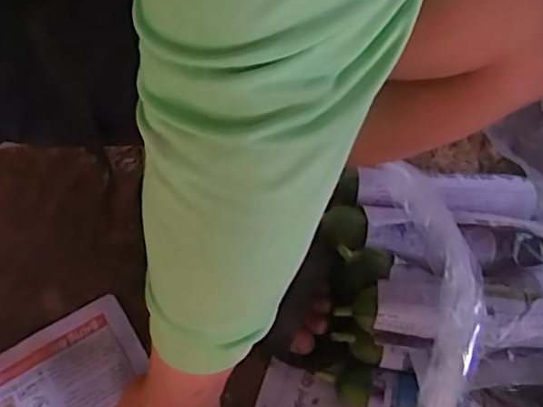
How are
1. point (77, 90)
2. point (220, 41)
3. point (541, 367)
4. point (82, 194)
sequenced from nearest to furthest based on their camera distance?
point (220, 41)
point (77, 90)
point (541, 367)
point (82, 194)

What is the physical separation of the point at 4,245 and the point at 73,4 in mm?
380

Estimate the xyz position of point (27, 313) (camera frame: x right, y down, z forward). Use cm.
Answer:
(-26.1, 11.7, 56.3)

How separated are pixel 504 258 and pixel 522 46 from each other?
420 millimetres

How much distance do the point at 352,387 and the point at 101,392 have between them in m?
0.251

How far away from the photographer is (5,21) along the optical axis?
0.998 feet

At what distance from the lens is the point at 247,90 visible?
0.599 feet

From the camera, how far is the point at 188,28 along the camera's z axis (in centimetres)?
17.8

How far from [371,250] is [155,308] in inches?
12.48

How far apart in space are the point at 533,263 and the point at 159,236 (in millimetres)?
415

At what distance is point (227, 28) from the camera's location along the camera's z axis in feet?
0.557

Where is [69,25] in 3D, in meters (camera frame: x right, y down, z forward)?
(-0.115, -0.101, 0.307)

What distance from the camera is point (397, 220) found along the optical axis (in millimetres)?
572

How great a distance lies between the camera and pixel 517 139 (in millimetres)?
719

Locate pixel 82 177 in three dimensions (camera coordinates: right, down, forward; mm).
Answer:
(-223, -31, 629)

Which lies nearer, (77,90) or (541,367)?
(77,90)

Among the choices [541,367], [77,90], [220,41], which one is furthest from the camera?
[541,367]

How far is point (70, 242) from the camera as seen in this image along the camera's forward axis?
0.595 metres

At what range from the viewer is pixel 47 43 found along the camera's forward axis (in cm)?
31.6

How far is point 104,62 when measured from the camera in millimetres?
327

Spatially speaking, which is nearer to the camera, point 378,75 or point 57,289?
point 378,75

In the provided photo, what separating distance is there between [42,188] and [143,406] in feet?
1.117
